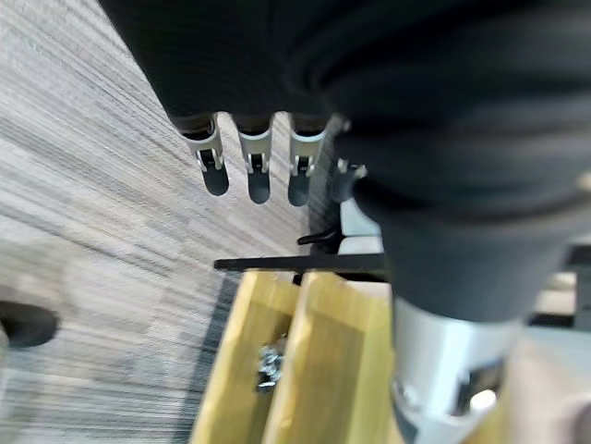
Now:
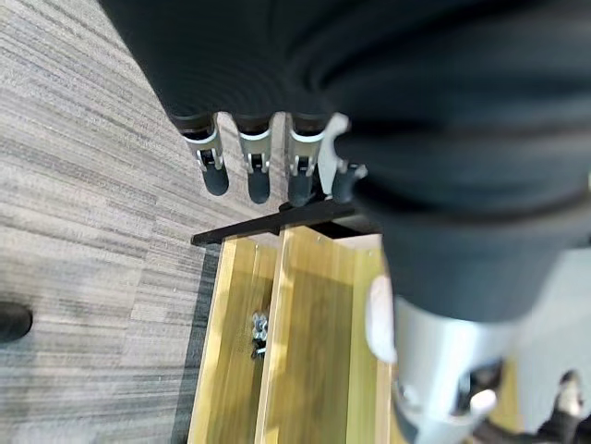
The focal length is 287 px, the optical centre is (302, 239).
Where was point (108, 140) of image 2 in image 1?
[156, 163]
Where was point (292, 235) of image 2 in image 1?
[316, 278]
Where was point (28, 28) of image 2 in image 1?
[101, 54]
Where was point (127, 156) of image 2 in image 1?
[170, 180]
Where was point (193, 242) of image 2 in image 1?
[215, 267]
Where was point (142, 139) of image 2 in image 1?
[185, 165]
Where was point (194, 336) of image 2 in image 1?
[202, 359]
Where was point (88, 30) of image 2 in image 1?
hidden
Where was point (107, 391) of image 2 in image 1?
[111, 406]
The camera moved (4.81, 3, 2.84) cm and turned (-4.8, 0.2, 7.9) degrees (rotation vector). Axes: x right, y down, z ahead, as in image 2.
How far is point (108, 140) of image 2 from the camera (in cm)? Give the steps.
Same point in image 1: (156, 163)
Lens distortion: small
Without the rotation = (156, 163) rotated by (4.8, -0.2, -7.9) degrees = (140, 158)
Disparity in x = 140 - 108 = 32 px
Pixels from centre = 140 - 302 = -162 px
Depth = (focal length * move right - pixels from centre * move ahead) / disparity = (287 * 4.81 - (-162) * 2.84) / 32 = (1380.47 - (-460.08)) / 32 = 1840.55 / 32 = 57.5 cm
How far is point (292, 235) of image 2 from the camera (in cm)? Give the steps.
Same point in image 1: (316, 278)
Lens distortion: small
Without the rotation = (316, 278) rotated by (4.8, -0.2, -7.9) degrees = (318, 252)
Disparity in x = 318 - 292 = 26 px
Pixels from centre = 318 - 302 = 16 px
Depth = (focal length * move right - pixels from centre * move ahead) / disparity = (287 * 4.81 - 16 * 2.84) / 26 = (1380.47 - 45.44) / 26 = 1335.03 / 26 = 51.3 cm
